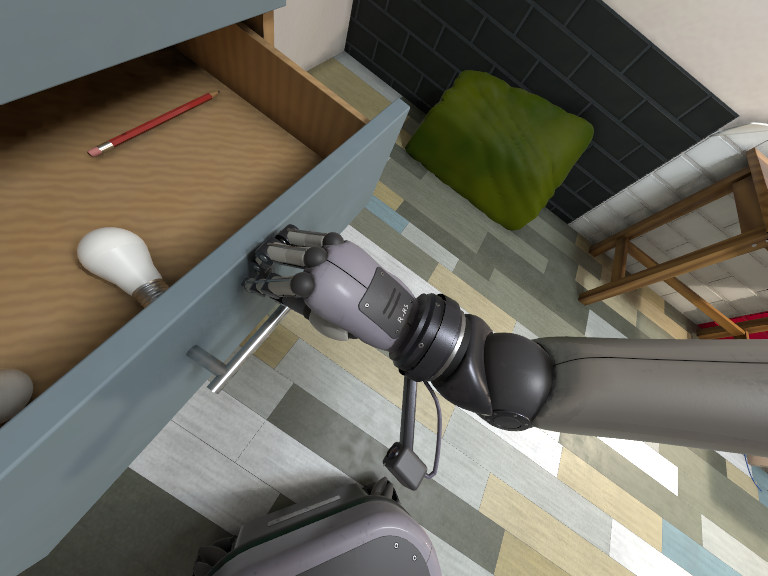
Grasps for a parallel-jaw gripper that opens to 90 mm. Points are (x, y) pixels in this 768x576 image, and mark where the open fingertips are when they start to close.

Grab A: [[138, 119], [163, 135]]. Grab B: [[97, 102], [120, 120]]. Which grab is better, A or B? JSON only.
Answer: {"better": "A", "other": "misses"}

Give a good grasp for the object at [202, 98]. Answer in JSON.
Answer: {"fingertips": [[141, 112], [176, 134]]}

